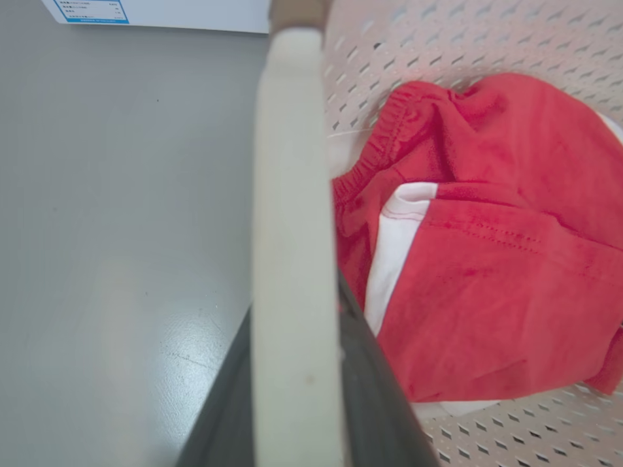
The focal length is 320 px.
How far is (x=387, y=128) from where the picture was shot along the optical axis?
15.8 centimetres

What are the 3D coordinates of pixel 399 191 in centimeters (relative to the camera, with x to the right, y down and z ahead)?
(4.0, -2.0, 14.6)

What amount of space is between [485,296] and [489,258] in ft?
0.056

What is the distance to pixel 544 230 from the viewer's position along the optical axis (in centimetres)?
14.1

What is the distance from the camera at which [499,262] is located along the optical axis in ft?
0.474

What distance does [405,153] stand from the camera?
15.6cm

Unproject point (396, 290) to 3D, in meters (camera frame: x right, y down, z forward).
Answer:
(0.039, 0.027, 0.149)

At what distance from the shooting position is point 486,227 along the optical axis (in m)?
0.143

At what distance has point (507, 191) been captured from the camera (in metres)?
0.144

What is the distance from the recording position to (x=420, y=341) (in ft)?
0.478

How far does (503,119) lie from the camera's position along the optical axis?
0.144m

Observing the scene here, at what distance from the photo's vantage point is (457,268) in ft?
0.479

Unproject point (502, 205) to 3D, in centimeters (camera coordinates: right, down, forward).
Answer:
(8.5, -1.3, 14.2)

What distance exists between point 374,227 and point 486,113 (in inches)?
3.02
